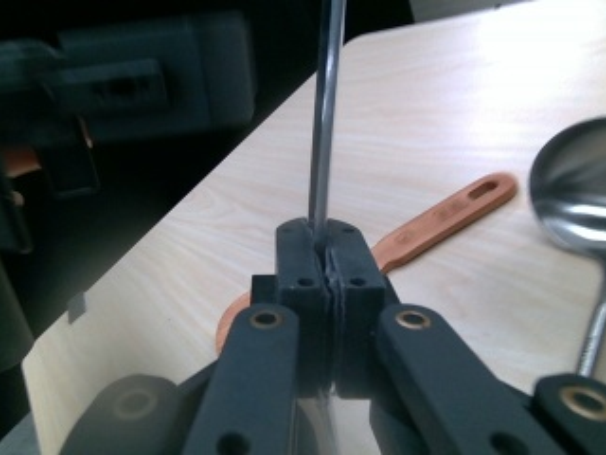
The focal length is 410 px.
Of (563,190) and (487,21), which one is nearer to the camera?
(563,190)

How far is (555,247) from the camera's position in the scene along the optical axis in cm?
22.2

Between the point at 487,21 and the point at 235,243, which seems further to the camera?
the point at 487,21

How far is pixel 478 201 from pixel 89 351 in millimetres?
334

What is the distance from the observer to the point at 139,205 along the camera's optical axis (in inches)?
49.20

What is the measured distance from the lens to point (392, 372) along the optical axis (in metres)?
0.067

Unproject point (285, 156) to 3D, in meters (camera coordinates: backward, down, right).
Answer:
(-0.442, -0.076, -0.020)

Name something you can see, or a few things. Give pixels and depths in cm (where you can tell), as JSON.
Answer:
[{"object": "metal turner", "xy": [322, 124]}, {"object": "orange handle", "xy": [447, 217], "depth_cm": 26.0}]

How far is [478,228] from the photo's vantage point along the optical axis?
25.4cm

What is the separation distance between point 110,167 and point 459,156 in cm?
110.0

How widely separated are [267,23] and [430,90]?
1180 millimetres

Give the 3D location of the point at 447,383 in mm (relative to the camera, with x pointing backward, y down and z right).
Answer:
(-58, 22, 20)

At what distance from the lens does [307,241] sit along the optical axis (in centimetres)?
10.4

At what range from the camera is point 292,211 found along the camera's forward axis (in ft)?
1.184

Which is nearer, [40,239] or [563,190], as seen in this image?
[563,190]

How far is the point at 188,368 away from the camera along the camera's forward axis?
28.1 centimetres

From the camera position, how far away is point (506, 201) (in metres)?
0.258

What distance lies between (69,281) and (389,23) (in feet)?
3.993
